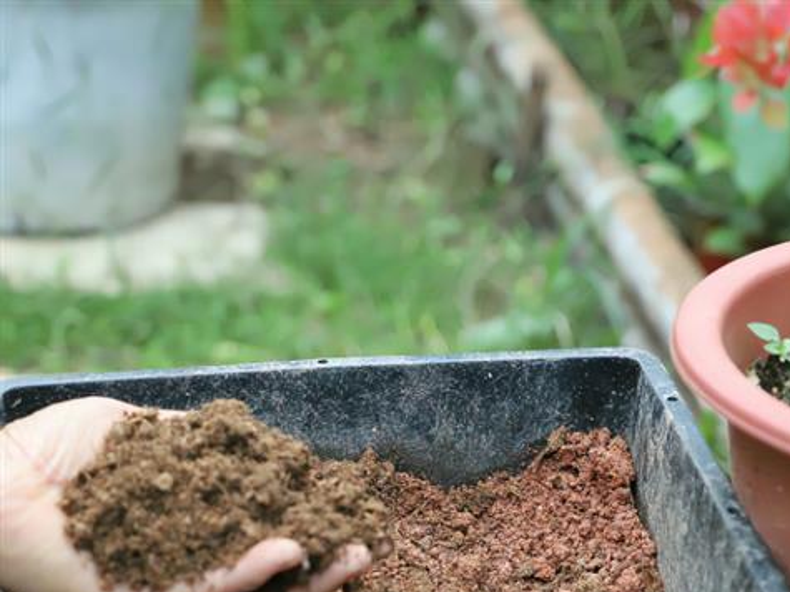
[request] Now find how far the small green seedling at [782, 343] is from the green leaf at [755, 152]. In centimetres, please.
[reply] 60.4 cm
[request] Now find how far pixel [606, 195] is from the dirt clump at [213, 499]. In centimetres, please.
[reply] 84.0 cm
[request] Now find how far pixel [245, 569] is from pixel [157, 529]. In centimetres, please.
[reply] 3.8 cm
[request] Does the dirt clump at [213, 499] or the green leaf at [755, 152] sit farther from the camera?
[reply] The green leaf
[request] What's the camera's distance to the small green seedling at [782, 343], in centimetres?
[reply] 79.2 cm
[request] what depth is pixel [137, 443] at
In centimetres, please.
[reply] 76.3 cm
